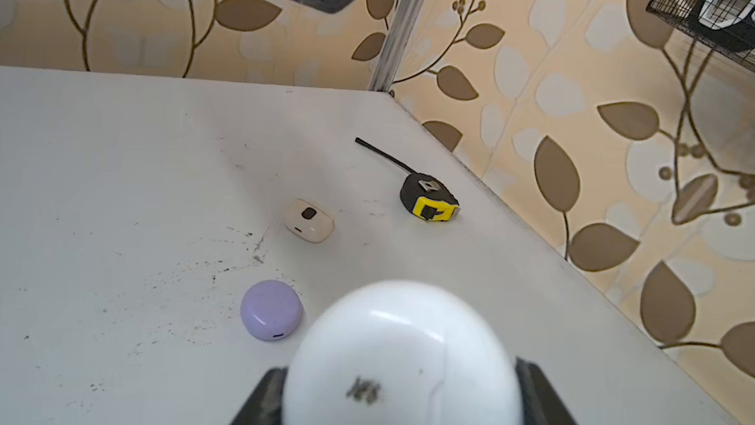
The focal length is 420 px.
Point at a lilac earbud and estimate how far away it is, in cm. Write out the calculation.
Position in the image: (272, 309)
Edge pixels: (254, 285), (287, 335)
Size in the image = sqrt((287 - 254)^2 + (335 - 285)^2) = 60 px
Actual size: about 4.9 cm
Depth = focal length * actual size / size in the image = 420 * 4.9 / 60 = 34.3 cm
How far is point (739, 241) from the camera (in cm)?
51.6
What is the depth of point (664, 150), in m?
0.572
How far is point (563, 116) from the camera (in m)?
0.672
